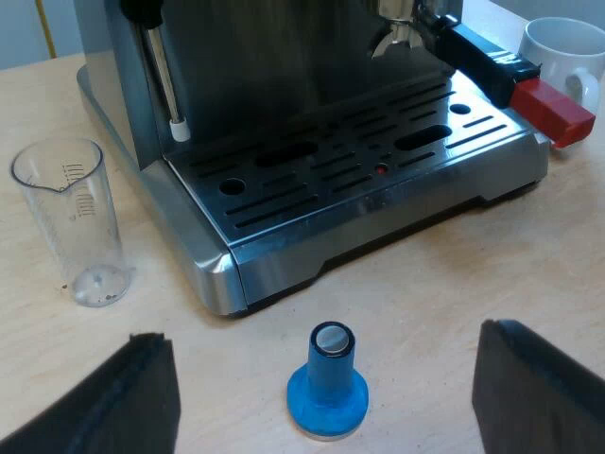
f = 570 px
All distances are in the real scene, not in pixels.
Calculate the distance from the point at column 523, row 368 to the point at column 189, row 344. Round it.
32 cm.
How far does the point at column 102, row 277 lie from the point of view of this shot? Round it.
39 cm.
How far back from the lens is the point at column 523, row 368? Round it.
10 cm.
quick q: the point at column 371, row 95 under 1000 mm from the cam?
Yes.
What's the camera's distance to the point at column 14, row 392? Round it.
36 cm.
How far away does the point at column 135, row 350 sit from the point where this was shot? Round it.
10 cm.
